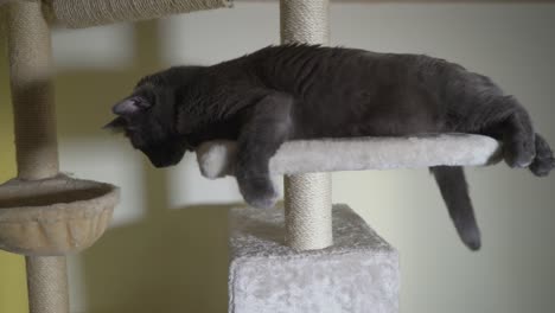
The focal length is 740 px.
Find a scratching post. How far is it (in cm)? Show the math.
Pixel: (308, 211)
Opposite edges: (307, 173), (308, 249)
Size in the image = √((308 − 307)² + (249 − 173)²) = 76 px
Actual size ≈ 11.5 cm
Depth = focal length × actual size ÷ size in the image = 740 × 11.5 ÷ 76 = 112.0 cm
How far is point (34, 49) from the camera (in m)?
1.175
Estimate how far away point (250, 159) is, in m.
0.909
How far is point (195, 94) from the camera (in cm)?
104.2
